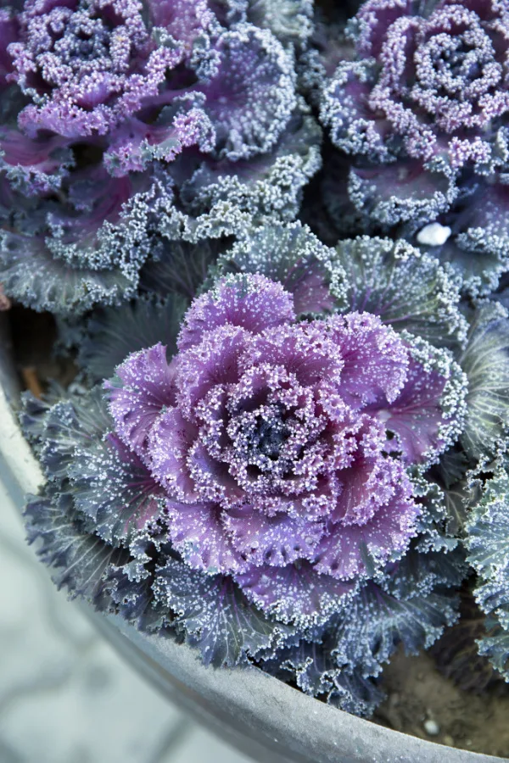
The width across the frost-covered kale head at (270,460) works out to 10.0 inches.
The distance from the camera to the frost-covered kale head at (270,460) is 24.7 inches.
